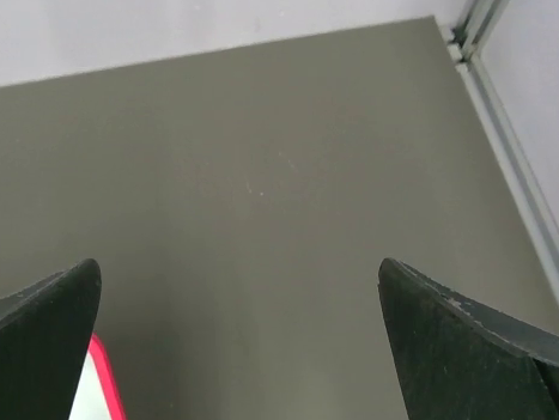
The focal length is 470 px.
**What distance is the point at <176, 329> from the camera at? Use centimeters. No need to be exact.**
Around 42 cm.

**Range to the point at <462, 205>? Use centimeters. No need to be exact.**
Around 47 cm.

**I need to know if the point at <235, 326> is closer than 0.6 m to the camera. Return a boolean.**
True

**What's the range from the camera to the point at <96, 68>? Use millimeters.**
Around 530 mm.

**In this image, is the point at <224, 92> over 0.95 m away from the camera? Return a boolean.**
False

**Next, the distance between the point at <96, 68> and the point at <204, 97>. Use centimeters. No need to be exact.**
Around 14 cm.

